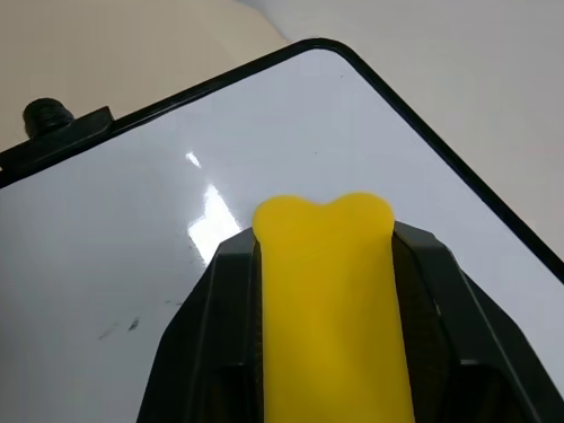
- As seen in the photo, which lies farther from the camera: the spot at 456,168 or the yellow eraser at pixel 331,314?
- The spot at 456,168
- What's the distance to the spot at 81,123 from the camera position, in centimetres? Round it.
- Around 12 centimetres
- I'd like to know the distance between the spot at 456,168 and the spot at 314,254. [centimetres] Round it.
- Around 5 centimetres
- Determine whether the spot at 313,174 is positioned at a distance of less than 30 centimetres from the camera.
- Yes
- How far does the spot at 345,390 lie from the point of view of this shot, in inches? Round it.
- Around 3 inches
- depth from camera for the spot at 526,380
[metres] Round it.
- Around 0.06 metres
